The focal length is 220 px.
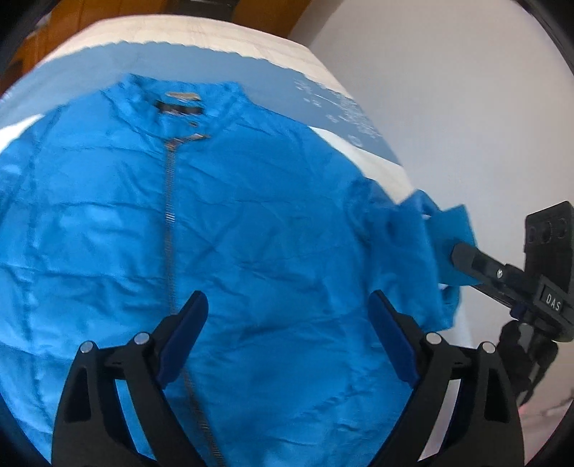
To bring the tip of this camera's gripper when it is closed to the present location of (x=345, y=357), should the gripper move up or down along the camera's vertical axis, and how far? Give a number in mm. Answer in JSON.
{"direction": "down", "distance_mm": 63}

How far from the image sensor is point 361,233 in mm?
227

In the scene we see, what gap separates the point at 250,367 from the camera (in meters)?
0.123

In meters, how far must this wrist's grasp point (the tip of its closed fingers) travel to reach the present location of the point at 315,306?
0.046

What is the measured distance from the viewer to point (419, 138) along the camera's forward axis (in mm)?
441

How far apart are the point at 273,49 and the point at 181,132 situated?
57.4 cm

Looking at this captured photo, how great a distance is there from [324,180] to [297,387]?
0.207 metres

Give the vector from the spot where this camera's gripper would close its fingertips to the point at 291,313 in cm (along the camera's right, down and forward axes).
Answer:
(0.3, 2.2, 2.4)

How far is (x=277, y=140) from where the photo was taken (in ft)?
0.792

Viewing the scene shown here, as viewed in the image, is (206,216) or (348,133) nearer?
(206,216)

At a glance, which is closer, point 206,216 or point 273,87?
point 206,216

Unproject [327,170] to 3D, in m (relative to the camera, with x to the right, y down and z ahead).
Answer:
(0.047, -0.079, 0.253)

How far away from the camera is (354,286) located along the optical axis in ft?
0.634

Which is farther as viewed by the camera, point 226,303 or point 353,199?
point 353,199

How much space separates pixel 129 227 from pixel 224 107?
0.182 metres

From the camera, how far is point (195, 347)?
0.116 metres

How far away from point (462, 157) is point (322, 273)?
44.9 centimetres

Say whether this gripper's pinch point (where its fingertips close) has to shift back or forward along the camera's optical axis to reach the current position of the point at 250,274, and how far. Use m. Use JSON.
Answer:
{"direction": "forward", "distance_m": 0.026}

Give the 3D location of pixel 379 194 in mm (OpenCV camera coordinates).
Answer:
(119, -54, 267)

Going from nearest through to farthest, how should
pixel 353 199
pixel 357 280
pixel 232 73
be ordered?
pixel 357 280 < pixel 353 199 < pixel 232 73

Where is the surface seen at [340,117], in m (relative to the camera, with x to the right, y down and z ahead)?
(0.113, -0.255, 0.417)

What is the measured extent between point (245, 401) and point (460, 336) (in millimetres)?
409

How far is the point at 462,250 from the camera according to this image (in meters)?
0.104

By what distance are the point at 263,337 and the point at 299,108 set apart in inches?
14.22

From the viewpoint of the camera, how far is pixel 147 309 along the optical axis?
0.373 ft

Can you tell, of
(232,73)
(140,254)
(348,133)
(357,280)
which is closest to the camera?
(140,254)

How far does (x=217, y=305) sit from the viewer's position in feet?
0.447
